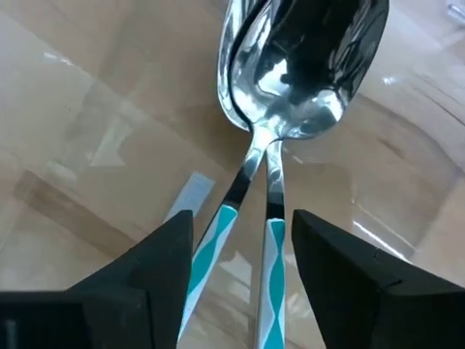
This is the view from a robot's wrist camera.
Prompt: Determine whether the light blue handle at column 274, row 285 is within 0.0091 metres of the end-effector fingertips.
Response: no

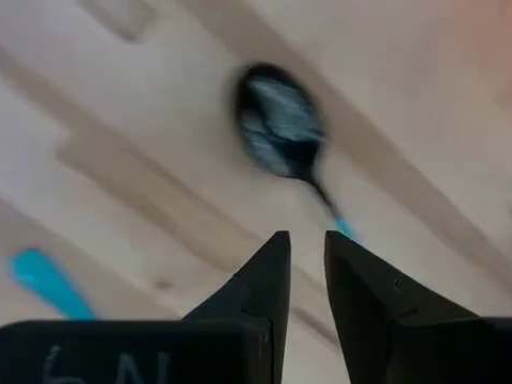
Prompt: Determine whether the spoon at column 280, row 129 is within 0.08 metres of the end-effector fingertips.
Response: yes

